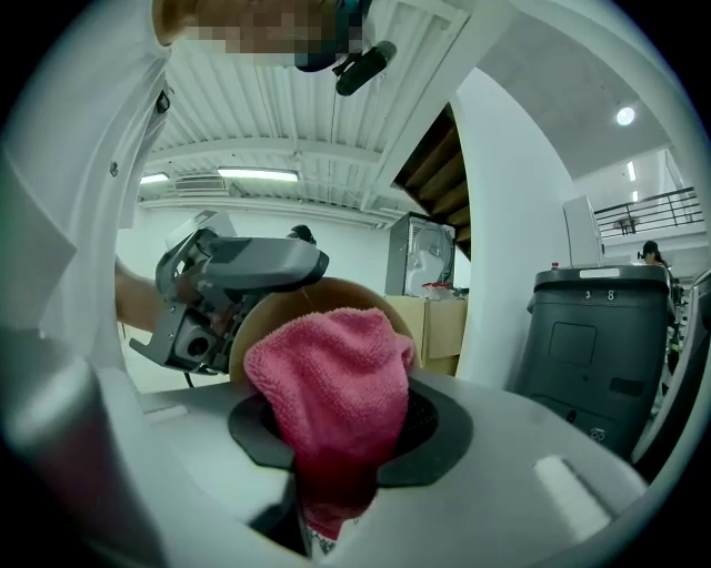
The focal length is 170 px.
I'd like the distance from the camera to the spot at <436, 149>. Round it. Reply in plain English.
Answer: The depth is 1.3 meters.
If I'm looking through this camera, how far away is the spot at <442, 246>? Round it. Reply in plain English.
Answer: Roughly 1.5 meters.
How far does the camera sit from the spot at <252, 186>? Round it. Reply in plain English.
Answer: The spot at <252, 186> sits about 2.8 meters away.
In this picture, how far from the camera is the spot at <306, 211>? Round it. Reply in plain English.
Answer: The depth is 3.1 meters.
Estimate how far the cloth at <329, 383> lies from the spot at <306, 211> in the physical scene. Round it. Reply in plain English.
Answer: About 3.5 meters, straight-line.
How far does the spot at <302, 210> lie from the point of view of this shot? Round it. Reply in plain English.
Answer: Roughly 3.0 meters.
